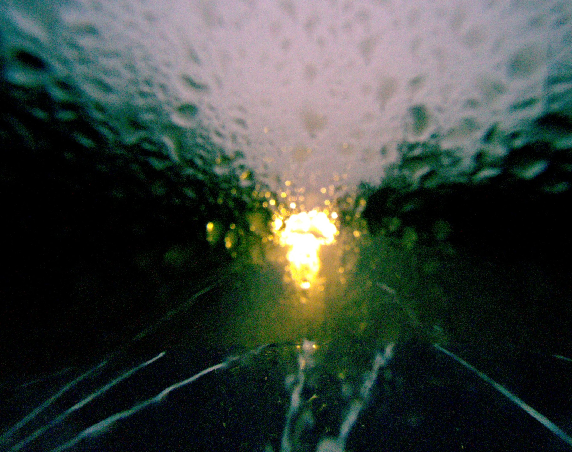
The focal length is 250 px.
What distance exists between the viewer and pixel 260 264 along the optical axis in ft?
29.8

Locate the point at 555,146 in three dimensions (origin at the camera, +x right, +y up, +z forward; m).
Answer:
(12.25, 3.59, 9.97)

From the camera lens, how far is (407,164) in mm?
29260

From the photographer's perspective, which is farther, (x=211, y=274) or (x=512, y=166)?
(x=512, y=166)

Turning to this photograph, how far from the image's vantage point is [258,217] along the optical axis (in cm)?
4351

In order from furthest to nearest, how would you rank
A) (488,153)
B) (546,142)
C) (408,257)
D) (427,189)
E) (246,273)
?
(427,189)
(488,153)
(546,142)
(408,257)
(246,273)

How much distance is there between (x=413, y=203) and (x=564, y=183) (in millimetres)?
14728

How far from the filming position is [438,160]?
93.0 feet

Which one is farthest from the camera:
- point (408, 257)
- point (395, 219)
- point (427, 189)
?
point (395, 219)

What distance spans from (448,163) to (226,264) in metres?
31.7

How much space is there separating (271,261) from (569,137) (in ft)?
45.1

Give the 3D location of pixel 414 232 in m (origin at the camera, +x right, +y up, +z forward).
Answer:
(10.33, -0.56, 18.87)

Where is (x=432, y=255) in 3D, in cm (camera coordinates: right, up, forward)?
(588, -119, 937)

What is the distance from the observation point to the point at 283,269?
7.89 meters

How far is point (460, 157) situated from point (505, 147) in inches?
803

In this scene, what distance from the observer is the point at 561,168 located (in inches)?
411

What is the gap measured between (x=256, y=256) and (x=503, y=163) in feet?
45.0

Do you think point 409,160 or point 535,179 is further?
point 409,160

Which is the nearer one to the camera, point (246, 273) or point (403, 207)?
point (246, 273)

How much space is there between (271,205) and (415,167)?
28952 mm

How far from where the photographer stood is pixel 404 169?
28.8 metres

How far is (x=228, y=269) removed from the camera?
8.79 m

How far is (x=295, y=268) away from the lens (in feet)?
26.1
